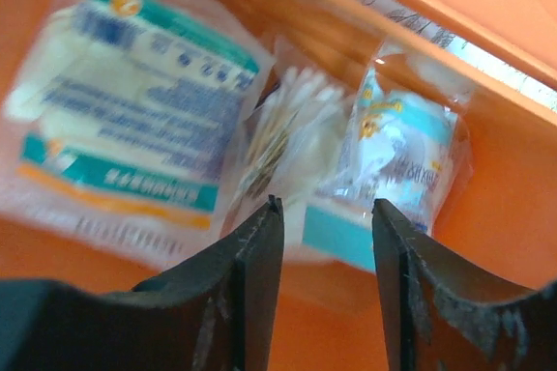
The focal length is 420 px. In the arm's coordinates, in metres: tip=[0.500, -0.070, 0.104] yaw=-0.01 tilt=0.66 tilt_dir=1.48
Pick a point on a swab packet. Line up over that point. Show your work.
Swab packet: at (293, 128)
Where the gripper would land: (322, 177)
Offset right in the image ≈ -0.013 m
Offset up in the image ≈ 0.021 m
Image right, in the arm's axes = (cos(yaw), sin(yaw)) = (cos(-0.01), sin(-0.01)) = (1.000, -0.010)
Image up, in the arm's axes = (-sin(yaw), cos(yaw)) = (0.010, 1.000)
Move = offset right · image right + offset up · image up = -0.013 · (1.000, -0.010) + 0.021 · (0.010, 1.000) = (-0.013, 0.021) m
Target = tip + move = (0.500, -0.070) + (-0.013, 0.021) = (0.487, -0.049) m
Distance to move = √((-0.013)² + 0.021²) = 0.025 m
Lined up to begin with (within 0.02 m)? 0.025 ≥ 0.02, so no
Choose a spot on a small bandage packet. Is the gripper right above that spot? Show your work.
Small bandage packet: at (404, 157)
Where the gripper would land: (322, 177)
Offset right in the image ≈ 0.039 m
Offset up in the image ≈ 0.007 m
Image right, in the arm's axes = (cos(yaw), sin(yaw)) = (cos(-0.01), sin(-0.01)) = (1.000, -0.010)
Image up, in the arm's axes = (-sin(yaw), cos(yaw)) = (0.010, 1.000)
Move = offset right · image right + offset up · image up = 0.039 · (1.000, -0.010) + 0.007 · (0.010, 1.000) = (0.039, 0.007) m
Target = tip + move = (0.500, -0.070) + (0.039, 0.007) = (0.539, -0.063) m
Distance to move = √(0.039² + 0.007²) = 0.040 m
Lined up (within 0.02 m)? 0.040 ≥ 0.02, so no
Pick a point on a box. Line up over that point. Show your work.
Box: at (535, 182)
Where the gripper would land: (322, 177)
Offset right in the image ≈ 0.090 m
Offset up in the image ≈ 0.001 m
Image right, in the arm's axes = (cos(yaw), sin(yaw)) = (cos(-0.01), sin(-0.01)) = (1.000, -0.010)
Image up, in the arm's axes = (-sin(yaw), cos(yaw)) = (0.010, 1.000)
Move = offset right · image right + offset up · image up = 0.090 · (1.000, -0.010) + 0.001 · (0.010, 1.000) = (0.090, 0.000) m
Target = tip + move = (0.500, -0.070) + (0.090, 0.000) = (0.590, -0.070) m
Distance to move = √(0.090² + 0.000²) = 0.090 m
Lined up to begin with (within 0.02 m)? 0.090 ≥ 0.02, so no
